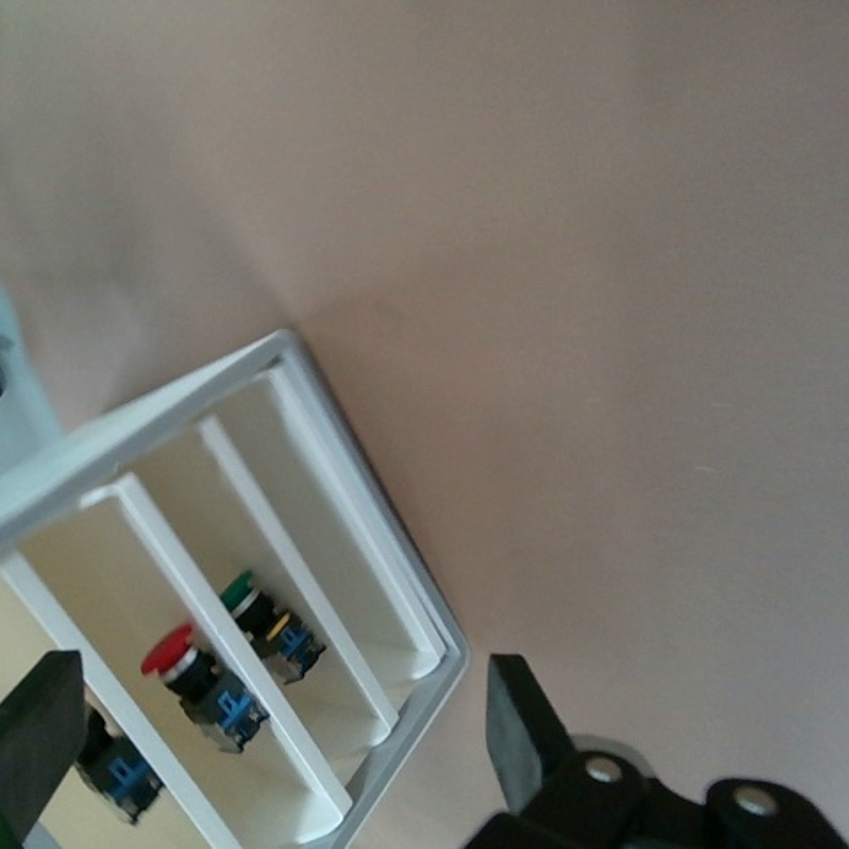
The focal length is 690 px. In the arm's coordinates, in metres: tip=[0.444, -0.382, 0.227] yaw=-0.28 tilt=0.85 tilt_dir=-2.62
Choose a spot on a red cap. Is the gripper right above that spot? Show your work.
Red cap: at (172, 646)
Spot straight below the gripper: (622, 313)
Gap right in the image ≈ -0.163 m
Gap up in the image ≈ -0.200 m
Image right, in the arm's axes = (cos(yaw), sin(yaw)) = (cos(-0.28), sin(-0.28)) = (0.961, -0.276)
Image up, in the arm's axes = (-sin(yaw), cos(yaw)) = (0.276, 0.961)
Move = gap right × image right + gap up × image up = -0.163 × (0.961, -0.276) + (-0.200) × (0.276, 0.961) = (-0.212, -0.147) m
Goal = tip + move = (0.444, -0.382) + (-0.212, -0.147) = (0.232, -0.529) m
Distance to move = √((-0.212)² + (-0.147)²) = 0.258 m
Lined up (within 0.02 m)? 0.258 ≥ 0.02, so no
